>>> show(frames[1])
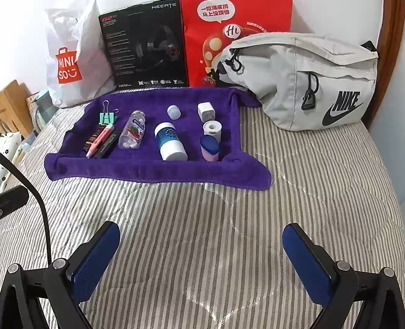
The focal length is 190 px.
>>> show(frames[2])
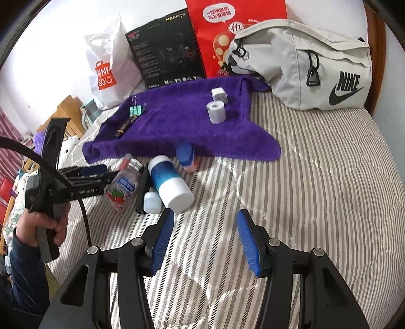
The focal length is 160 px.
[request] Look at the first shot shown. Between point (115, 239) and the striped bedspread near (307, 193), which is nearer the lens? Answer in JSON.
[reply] {"answer": "point (115, 239)"}
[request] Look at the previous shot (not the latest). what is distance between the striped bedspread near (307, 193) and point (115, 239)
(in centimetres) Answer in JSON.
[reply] {"answer_cm": 26.2}
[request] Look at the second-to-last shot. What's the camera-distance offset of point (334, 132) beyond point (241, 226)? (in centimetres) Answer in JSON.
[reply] {"answer_cm": 10.5}
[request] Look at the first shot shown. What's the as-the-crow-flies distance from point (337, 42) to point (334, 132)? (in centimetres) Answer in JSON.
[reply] {"answer_cm": 20.4}
